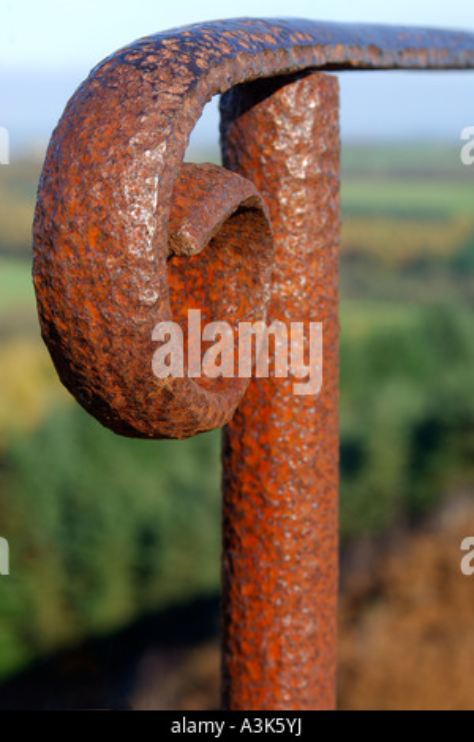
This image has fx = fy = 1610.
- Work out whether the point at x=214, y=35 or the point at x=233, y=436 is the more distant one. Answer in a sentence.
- Ranking the point at x=214, y=35 and the point at x=233, y=436 by depth, the farther comes out as the point at x=233, y=436.
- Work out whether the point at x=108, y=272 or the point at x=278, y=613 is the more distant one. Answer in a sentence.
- Ranking the point at x=108, y=272 and the point at x=278, y=613 by depth, the farther comes out as the point at x=278, y=613.
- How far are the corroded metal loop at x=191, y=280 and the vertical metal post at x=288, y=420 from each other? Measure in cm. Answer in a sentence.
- distance from the corroded metal loop at x=191, y=280 to the vertical metal post at x=288, y=420 is roughly 5.6 centimetres
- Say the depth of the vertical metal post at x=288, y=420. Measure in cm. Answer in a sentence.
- The vertical metal post at x=288, y=420 has a depth from the camera of 39.1 centimetres.
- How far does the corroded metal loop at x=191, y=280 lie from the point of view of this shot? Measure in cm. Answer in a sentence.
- The corroded metal loop at x=191, y=280 lies at roughly 35.1 centimetres from the camera.
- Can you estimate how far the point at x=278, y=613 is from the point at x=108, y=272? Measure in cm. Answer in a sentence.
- The segment joining the point at x=108, y=272 and the point at x=278, y=613 has a length of 12.7 centimetres.
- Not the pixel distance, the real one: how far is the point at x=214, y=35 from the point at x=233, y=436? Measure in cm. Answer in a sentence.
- The distance of the point at x=214, y=35 from the point at x=233, y=436 is about 11.0 centimetres.
